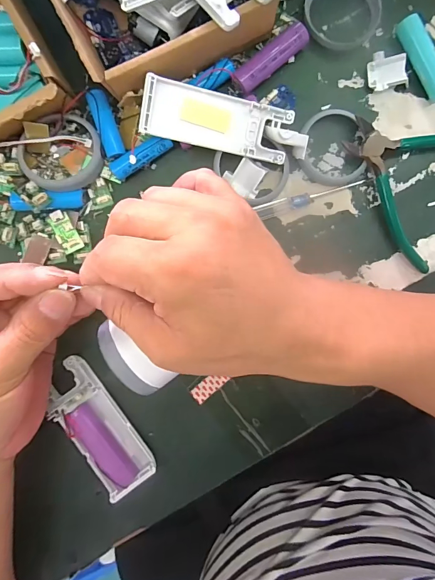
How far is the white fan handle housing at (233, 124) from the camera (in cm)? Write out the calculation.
Endpoints: (142, 102), (308, 141)
Actual span ≈ 12.4 cm
Apparent span = √((308 − 142)² + (141 − 102)²) = 171 px
Focal length ≈ 360 px
Distance from the camera = focal length × actual span / apparent span = 360 × 12.4 / 171 = 26.1 cm
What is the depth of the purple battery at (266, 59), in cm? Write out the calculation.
Endpoints: (236, 86), (306, 28)
Actual span ≈ 6.9 cm
Apparent span = √((306 − 236)² + (86 − 28)²) = 91 px
Distance from the camera = focal length × actual span / apparent span = 360 × 6.9 / 91 = 27.3 cm
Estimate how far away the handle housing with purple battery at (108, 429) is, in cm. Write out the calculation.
Endpoints: (63, 361), (150, 477)
Actual span ≈ 10.6 cm
Apparent span = √((150 − 63)² + (477 − 361)²) = 145 px
Distance from the camera = focal length × actual span / apparent span = 360 × 10.6 / 145 = 26.3 cm
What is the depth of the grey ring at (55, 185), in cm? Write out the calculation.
Endpoints: (25, 176), (97, 132)
Actual span ≈ 6.1 cm
Apparent span = √((97 − 25)² + (176 − 132)²) = 84 px
Distance from the camera = focal length × actual span / apparent span = 360 × 6.1 / 84 = 26.1 cm
